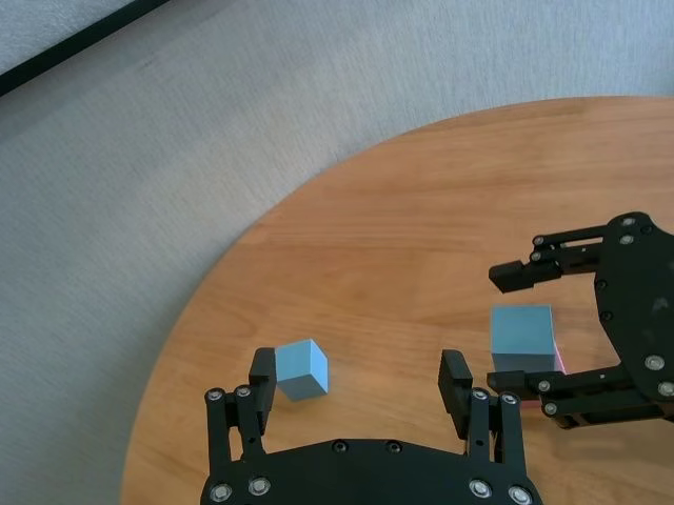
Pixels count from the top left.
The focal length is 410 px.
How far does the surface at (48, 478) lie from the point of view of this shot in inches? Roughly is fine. About 19 inches.
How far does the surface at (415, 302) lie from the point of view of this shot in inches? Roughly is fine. About 13 inches.
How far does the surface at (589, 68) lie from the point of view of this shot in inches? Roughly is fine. About 31 inches.
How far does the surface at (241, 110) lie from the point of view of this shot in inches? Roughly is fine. About 18 inches.
